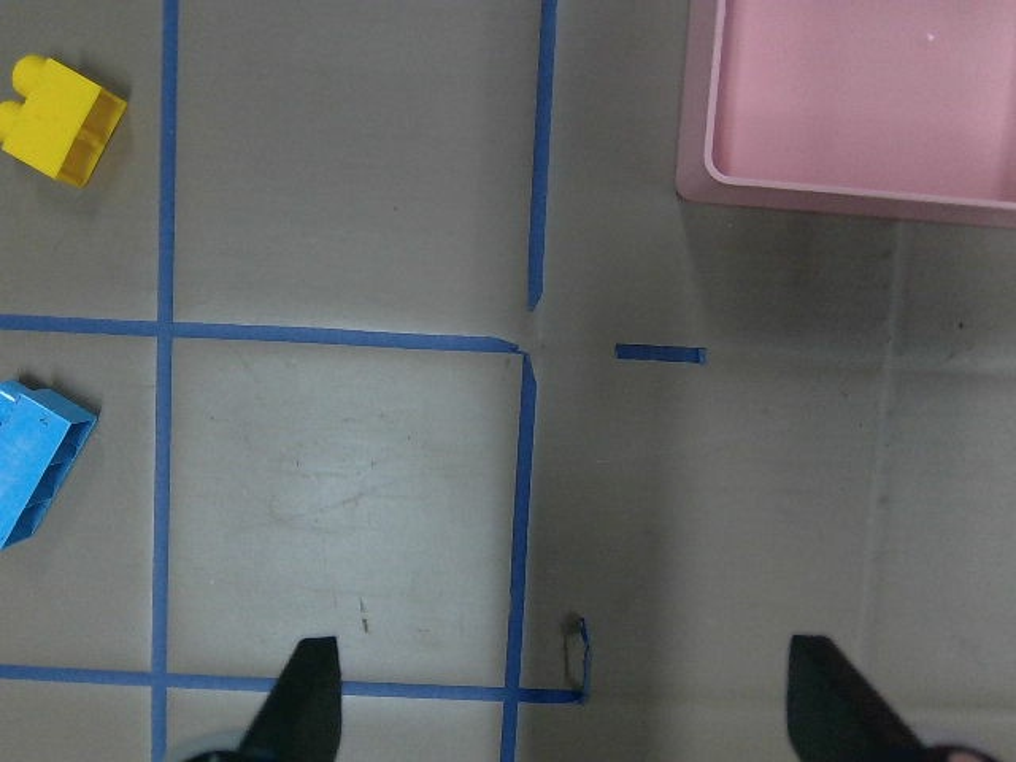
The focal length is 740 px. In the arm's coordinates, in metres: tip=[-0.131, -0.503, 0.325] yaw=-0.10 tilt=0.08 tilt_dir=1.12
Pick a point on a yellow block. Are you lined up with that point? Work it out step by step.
Yellow block: pixel (62, 119)
Where the gripper would land: (521, 453)
Gap right in the image ≈ -0.270 m
Gap up in the image ≈ 0.211 m
Image right, in the arm's axes = (cos(yaw), sin(yaw)) = (cos(-0.10), sin(-0.10)) = (0.995, -0.100)
Image up, in the arm's axes = (-sin(yaw), cos(yaw)) = (0.100, 0.995)
Move = gap right · image right + gap up · image up = -0.270 · (0.995, -0.100) + 0.211 · (0.100, 0.995) = (-0.248, 0.237) m
Goal = tip + move = (-0.131, -0.503) + (-0.248, 0.237) = (-0.379, -0.266) m
Length of the move = √((-0.248)² + 0.237²) = 0.343 m
Lined up (within 0.02 m)? 0.343 ≥ 0.02, so no
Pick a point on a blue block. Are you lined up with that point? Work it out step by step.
Blue block: pixel (37, 461)
Where the gripper would land: (521, 453)
Gap right in the image ≈ -0.298 m
Gap up in the image ≈ 0.006 m
Image right, in the arm's axes = (cos(yaw), sin(yaw)) = (cos(-0.10), sin(-0.10)) = (0.995, -0.100)
Image up, in the arm's axes = (-sin(yaw), cos(yaw)) = (0.100, 0.995)
Move = gap right · image right + gap up · image up = -0.298 · (0.995, -0.100) + 0.006 · (0.100, 0.995) = (-0.296, 0.036) m
Goal = tip + move = (-0.131, -0.503) + (-0.296, 0.036) = (-0.427, -0.467) m
Length of the move = √((-0.296)² + 0.036²) = 0.298 m
Lined up (within 0.02 m)? 0.298 ≥ 0.02, so no
